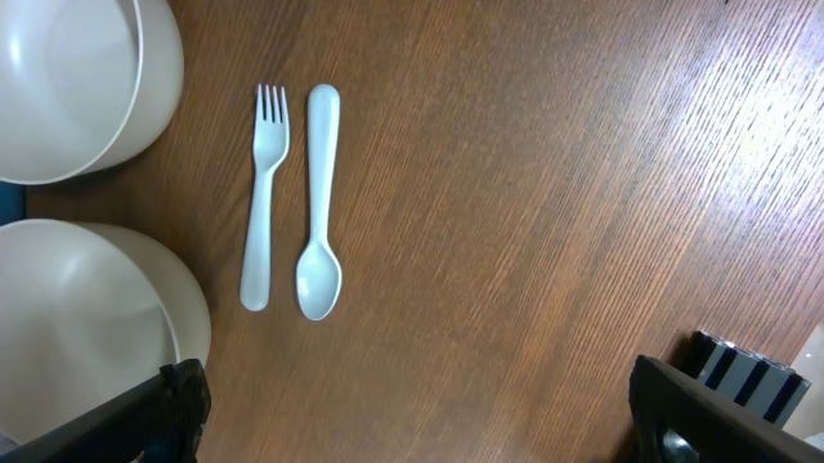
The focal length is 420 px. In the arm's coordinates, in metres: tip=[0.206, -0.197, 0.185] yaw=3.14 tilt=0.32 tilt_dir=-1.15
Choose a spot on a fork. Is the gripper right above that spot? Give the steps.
Fork: at (271, 145)
Spot straight below the gripper: (448, 241)
Error right in the image ≈ -0.123 m
Error up in the image ≈ 0.065 m
Image right, in the arm's axes = (cos(yaw), sin(yaw)) = (cos(3.14), sin(3.14)) = (-1.000, 0.002)
Image up, in the arm's axes = (-sin(yaw), cos(yaw)) = (-0.002, -1.000)
Move = error right · image right + error up · image up = -0.123 · (-1.000, 0.002) + 0.065 · (-0.002, -1.000) = (0.123, -0.065) m
Goal = tip + move = (0.206, -0.197) + (0.123, -0.065) = (0.329, -0.262) m
Distance to move = √(0.123² + (-0.065)²) = 0.139 m
Lined up (within 0.02 m)? 0.139 ≥ 0.02, so no
